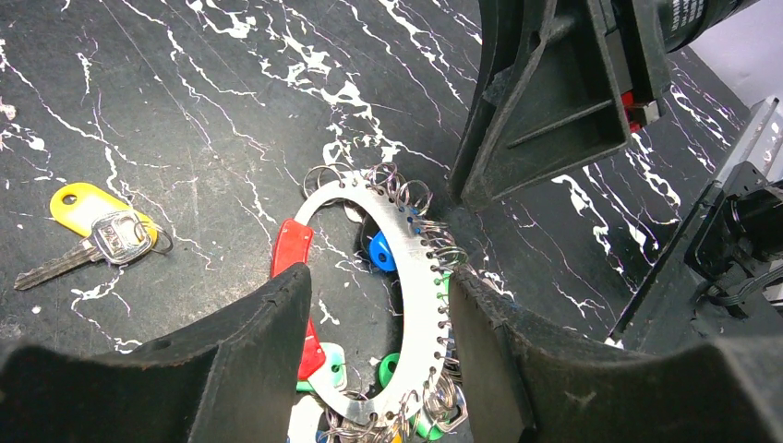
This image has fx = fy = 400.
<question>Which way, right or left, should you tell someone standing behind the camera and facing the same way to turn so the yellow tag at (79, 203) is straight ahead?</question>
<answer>left</answer>
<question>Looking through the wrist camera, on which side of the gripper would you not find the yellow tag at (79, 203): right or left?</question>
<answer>right</answer>
